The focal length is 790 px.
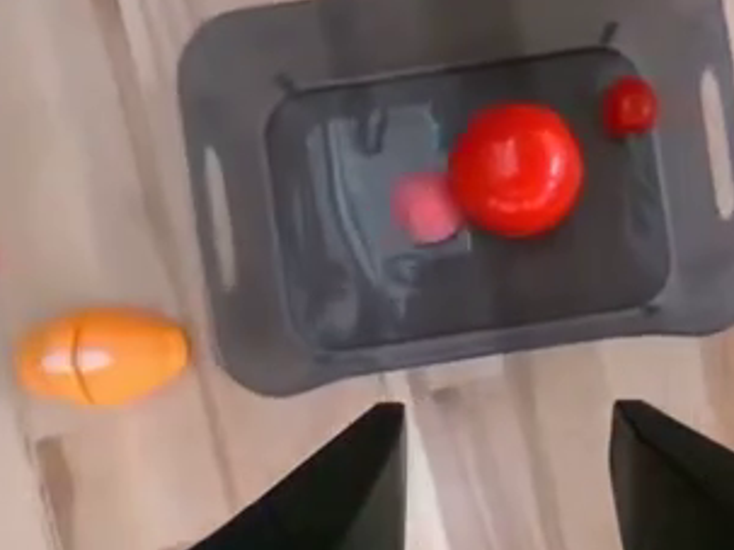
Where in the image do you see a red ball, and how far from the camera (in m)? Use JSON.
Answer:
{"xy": [517, 168], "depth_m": 0.311}

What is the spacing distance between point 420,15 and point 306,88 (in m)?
0.078

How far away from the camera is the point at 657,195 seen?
34.8 cm

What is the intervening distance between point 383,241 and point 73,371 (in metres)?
0.144

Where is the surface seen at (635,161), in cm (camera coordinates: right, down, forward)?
(12.3, -5.2, 34.9)

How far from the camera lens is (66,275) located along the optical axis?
37.8cm

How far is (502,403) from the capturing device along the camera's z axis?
0.354 meters

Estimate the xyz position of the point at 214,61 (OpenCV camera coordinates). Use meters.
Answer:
(-0.054, -0.077, 0.295)

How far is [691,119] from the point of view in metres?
0.313

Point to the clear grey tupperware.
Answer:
[347, 262]

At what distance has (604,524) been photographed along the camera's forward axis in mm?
347

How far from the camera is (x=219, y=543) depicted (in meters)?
0.067

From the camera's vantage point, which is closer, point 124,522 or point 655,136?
point 655,136

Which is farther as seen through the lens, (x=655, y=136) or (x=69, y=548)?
(x=69, y=548)

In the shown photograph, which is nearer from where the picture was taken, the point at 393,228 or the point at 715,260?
the point at 715,260

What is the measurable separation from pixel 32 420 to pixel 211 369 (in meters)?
0.087

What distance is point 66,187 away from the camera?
380 millimetres

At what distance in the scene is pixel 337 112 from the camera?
1.200 feet

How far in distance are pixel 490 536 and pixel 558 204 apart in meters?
0.154
